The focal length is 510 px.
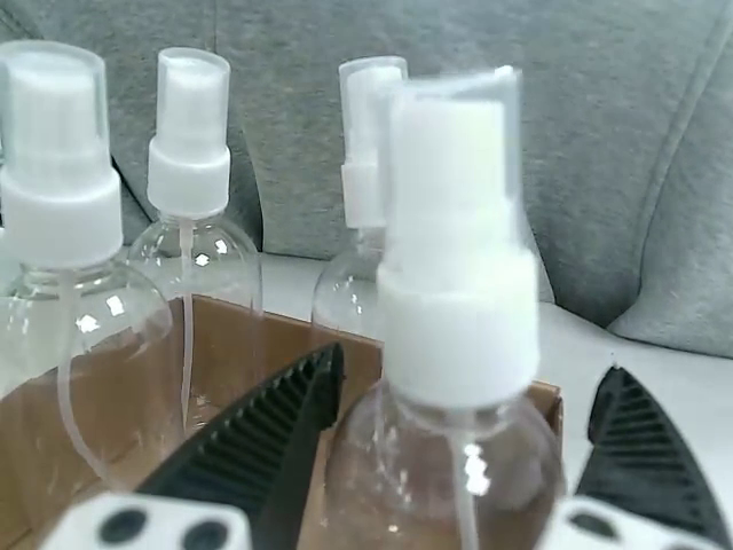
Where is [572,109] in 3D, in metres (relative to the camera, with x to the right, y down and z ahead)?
(0.113, -0.094, 0.295)

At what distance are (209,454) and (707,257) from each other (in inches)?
12.69

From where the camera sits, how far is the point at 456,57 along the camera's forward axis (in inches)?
11.92

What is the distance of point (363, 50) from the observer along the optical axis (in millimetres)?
323

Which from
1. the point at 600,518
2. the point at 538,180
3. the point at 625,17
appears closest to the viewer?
the point at 600,518

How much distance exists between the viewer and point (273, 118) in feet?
1.228

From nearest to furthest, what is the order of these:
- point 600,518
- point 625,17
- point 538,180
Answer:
point 600,518, point 625,17, point 538,180

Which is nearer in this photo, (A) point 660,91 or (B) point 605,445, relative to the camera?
(B) point 605,445

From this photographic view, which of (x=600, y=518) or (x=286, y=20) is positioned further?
(x=286, y=20)

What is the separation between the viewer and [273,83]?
0.360 m

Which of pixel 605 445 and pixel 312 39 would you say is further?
pixel 312 39

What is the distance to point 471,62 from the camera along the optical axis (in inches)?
11.83

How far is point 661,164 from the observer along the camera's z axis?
0.974 ft

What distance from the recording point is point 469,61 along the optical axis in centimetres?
30.1

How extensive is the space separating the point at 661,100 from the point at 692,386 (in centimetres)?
16.7

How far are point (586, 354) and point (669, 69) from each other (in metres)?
0.172

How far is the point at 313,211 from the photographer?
40.5cm

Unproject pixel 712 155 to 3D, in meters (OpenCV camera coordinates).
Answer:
(0.184, -0.065, 0.281)

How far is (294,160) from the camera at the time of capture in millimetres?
385

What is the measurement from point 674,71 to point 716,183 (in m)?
0.070

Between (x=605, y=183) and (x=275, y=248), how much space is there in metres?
0.261

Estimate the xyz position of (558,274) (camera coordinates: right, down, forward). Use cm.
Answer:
(13.3, -0.1, 37.4)

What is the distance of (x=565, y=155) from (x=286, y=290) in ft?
0.732
